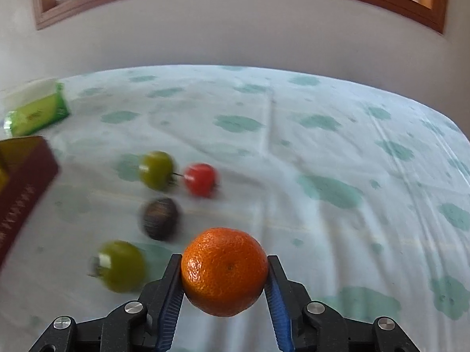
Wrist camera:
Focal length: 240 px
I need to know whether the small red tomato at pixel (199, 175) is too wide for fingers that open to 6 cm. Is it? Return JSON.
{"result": false}
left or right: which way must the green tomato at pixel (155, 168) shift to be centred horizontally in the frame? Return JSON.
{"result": "right"}
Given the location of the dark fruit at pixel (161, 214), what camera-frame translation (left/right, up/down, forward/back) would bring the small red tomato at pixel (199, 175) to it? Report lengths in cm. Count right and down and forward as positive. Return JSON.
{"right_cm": -2.6, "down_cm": 3.3, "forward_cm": -2.7}
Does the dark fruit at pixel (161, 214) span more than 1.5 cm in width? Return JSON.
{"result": true}
